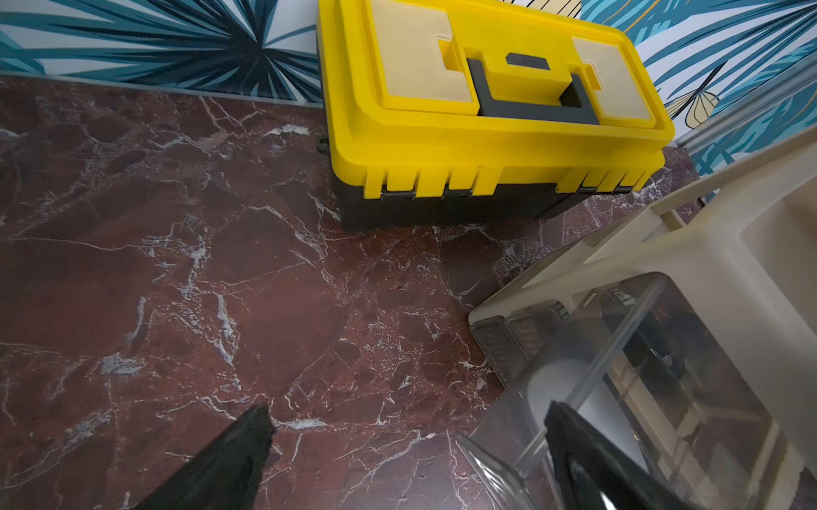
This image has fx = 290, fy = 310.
**Question:** how much left or right till im lined up with the beige organiser at (x=738, y=261)
Measure in m.
**Answer:** From here, 0.151 metres to the right.

**Question:** How far in front of the end effector tip, along its axis, is the beige organiser at (x=738, y=261) (m)?
**Answer:** 0.052 metres from the fingertips.

**Question:** Vertically, in the gripper's view, how far is the beige organiser at (x=738, y=261) from the jaws' center line (m)?
**Answer:** 0.027 metres up in the wrist view.

